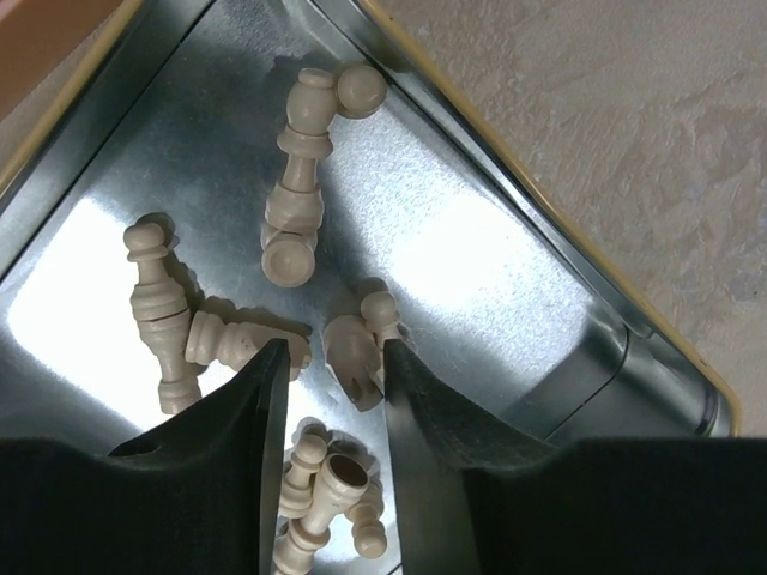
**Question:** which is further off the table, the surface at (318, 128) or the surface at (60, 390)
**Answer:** The surface at (318, 128)

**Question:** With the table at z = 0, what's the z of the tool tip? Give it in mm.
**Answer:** 29 millimetres

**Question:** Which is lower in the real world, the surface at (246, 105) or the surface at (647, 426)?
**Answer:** The surface at (246, 105)

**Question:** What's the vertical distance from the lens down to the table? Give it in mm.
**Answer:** 165 millimetres

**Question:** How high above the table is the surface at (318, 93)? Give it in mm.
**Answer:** 27 millimetres

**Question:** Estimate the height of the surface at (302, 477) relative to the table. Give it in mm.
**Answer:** 16 millimetres

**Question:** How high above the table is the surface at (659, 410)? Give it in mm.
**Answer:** 34 millimetres

